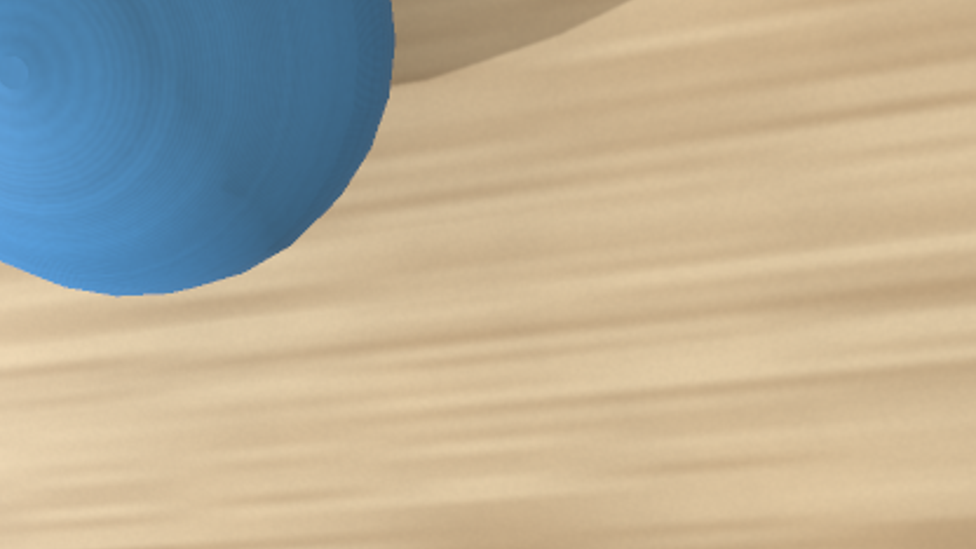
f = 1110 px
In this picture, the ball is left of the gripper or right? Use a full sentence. To grasp the ball, the jaws have to slide left.
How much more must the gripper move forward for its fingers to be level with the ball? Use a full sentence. Along the tool axis, the ball sits beyond the tool tip by 0.7 inches.
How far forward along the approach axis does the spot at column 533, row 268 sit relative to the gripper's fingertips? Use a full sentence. Along the tool axis, the spot at column 533, row 268 sits beyond the tool tip by 2.4 inches.
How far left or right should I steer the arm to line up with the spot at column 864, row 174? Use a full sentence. I need to move sideways to line up with the spot at column 864, row 174, and the move is 2.3 inches to the right.
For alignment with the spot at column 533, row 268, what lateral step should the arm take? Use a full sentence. I need to move sideways to line up with the spot at column 533, row 268, and the move is 0.8 inches to the right.
